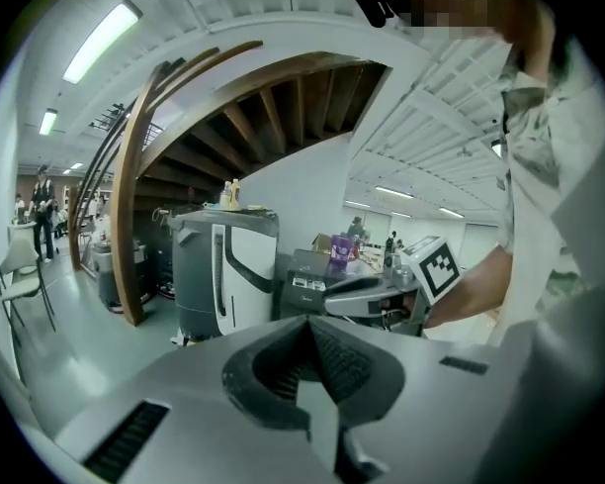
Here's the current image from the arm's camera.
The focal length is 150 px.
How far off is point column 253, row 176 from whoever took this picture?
around 197 centimetres
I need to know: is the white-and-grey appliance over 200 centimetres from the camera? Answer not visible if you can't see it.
no
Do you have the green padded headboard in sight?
no
